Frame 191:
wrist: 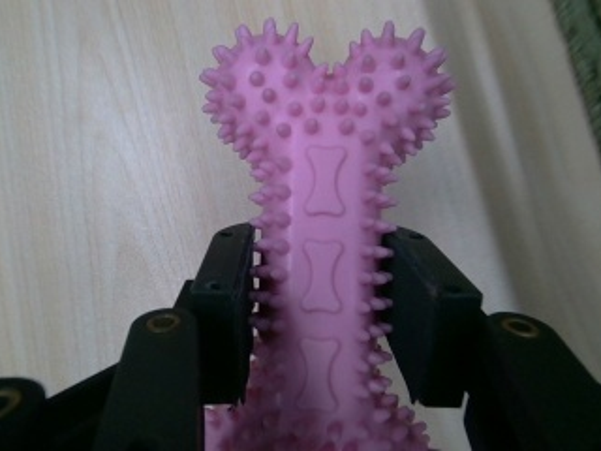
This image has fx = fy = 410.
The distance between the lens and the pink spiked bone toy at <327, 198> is 74 millimeters.
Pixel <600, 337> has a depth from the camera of 145 millimeters.
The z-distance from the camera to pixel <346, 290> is 73 millimeters.
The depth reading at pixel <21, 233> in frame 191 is 149 millimeters.
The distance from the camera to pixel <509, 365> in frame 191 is 58 millimeters.
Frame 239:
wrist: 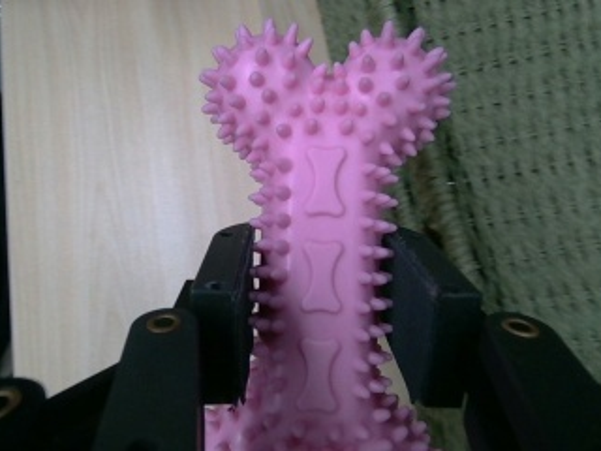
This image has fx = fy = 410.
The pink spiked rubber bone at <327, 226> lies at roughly 75 millimeters from the camera.
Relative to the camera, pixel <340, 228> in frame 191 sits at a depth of 74 millimeters.
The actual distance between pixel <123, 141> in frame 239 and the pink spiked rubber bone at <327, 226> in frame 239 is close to 247 millimeters.
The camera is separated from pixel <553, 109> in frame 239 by 259 millimeters.
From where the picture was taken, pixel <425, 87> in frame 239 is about 78 millimeters away.
